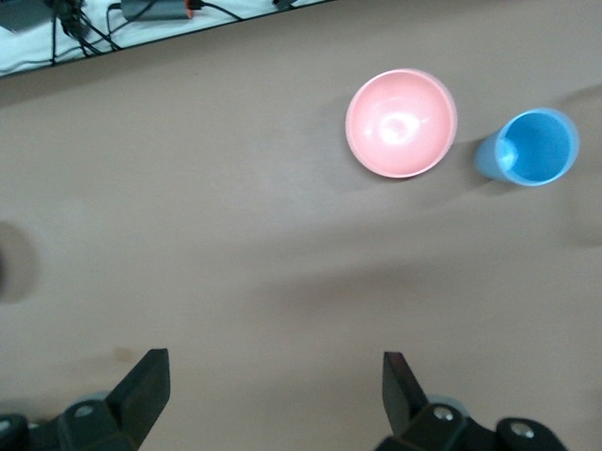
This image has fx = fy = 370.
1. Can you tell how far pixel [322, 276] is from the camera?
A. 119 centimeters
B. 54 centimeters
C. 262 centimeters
B.
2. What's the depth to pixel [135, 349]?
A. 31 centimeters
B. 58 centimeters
B.
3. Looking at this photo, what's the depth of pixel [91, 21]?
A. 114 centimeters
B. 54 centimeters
B.
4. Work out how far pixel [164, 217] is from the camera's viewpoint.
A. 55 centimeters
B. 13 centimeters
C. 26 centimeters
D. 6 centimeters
A.
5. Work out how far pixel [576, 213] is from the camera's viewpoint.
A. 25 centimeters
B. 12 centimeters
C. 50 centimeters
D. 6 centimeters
C.
